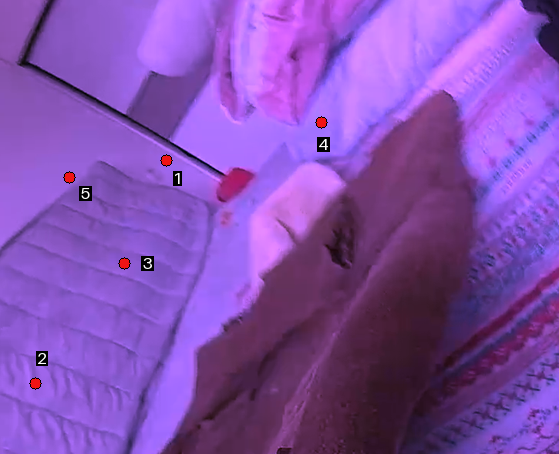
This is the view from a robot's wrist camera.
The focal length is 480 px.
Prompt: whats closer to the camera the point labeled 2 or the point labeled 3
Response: The point labeled 2.

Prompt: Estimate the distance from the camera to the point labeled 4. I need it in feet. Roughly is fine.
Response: 3 feet.

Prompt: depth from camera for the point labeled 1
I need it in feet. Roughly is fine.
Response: 9 feet.

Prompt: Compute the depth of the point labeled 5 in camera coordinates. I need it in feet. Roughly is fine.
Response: 7 feet.

